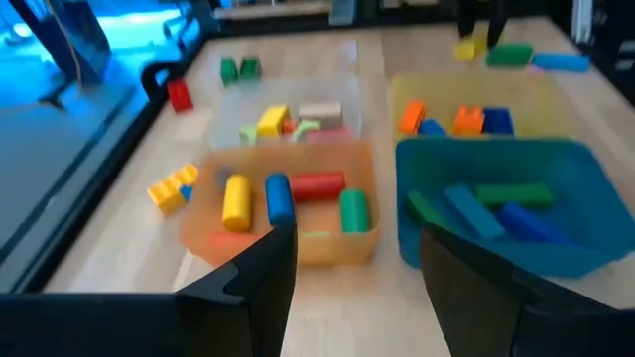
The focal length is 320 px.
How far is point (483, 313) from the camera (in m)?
0.068
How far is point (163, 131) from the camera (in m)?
0.515
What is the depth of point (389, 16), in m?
0.666
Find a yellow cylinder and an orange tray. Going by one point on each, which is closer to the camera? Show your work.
Yellow cylinder: at (236, 204), depth: about 35.5 cm
Orange tray: at (329, 247), depth: about 29.4 cm
Compare the depths: 29.4 < 35.5
Closer to the camera: orange tray
